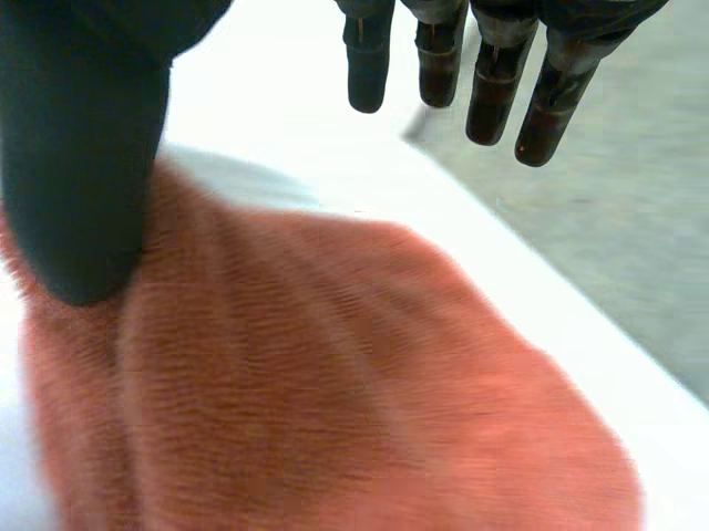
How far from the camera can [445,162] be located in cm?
80.6

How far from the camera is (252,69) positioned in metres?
0.639

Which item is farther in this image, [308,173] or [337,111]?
[337,111]

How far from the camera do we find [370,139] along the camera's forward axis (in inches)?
27.53

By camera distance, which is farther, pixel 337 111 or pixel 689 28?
pixel 337 111

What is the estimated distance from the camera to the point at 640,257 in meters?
0.560

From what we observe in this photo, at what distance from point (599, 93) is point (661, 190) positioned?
168 millimetres

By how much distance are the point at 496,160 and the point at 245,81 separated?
418 millimetres

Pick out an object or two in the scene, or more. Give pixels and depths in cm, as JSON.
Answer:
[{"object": "table", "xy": [278, 111], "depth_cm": 58.2}]

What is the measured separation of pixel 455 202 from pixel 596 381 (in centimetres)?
33.5

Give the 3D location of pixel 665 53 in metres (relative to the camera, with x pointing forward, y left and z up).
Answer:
(0.557, -0.406, 0.269)

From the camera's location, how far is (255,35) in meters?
0.613

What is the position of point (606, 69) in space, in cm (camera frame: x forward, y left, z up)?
(60.8, -36.0, 27.2)

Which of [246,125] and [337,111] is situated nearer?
[246,125]

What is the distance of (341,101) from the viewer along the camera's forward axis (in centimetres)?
73.9

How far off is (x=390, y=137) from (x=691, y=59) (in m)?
0.436

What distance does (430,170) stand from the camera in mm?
741

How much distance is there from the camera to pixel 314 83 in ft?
2.286
